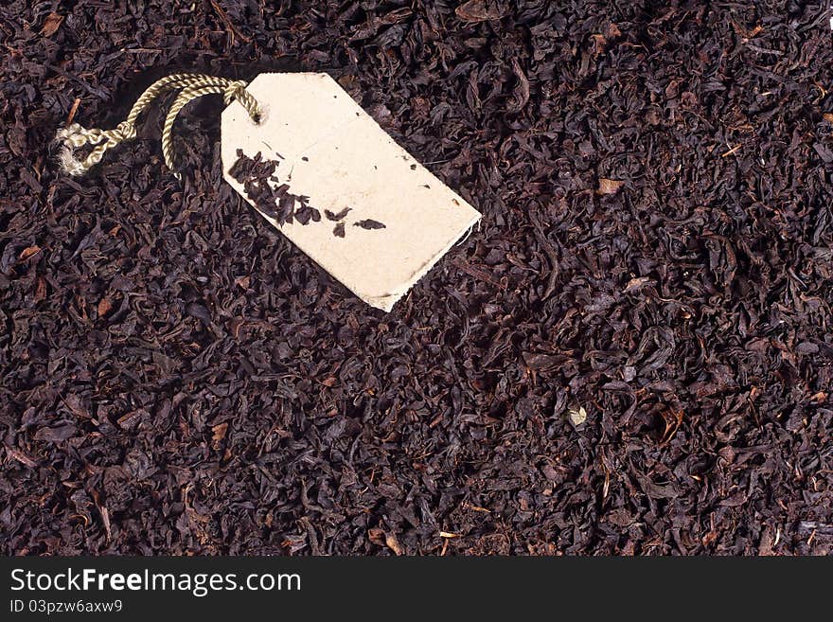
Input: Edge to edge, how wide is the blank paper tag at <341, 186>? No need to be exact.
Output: 3 centimetres
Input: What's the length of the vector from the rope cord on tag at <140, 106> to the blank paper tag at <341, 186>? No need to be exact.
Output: 5 centimetres
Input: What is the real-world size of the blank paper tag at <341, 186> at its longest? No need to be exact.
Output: 5 centimetres
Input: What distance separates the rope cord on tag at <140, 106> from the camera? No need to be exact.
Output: 26 centimetres
